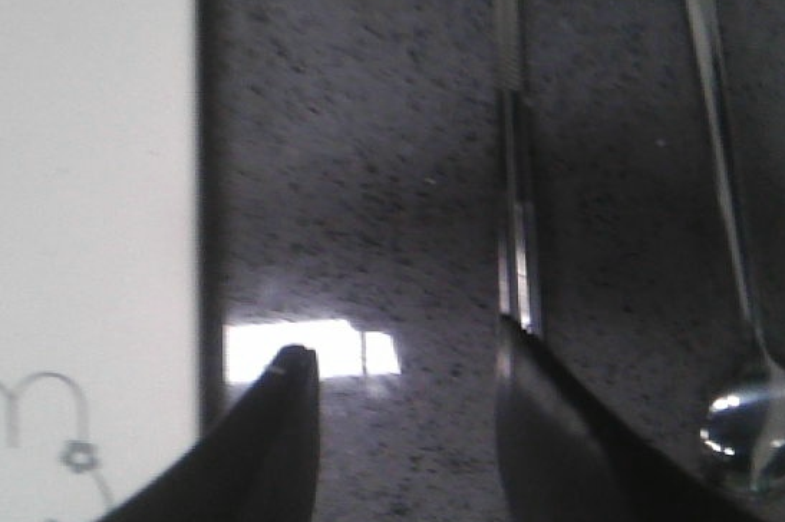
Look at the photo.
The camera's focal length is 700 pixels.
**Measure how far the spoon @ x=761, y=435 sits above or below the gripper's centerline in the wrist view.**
7.1 cm down

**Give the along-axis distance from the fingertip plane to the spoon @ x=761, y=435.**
7.9 cm

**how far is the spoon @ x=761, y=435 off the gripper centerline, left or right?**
10.6 cm right

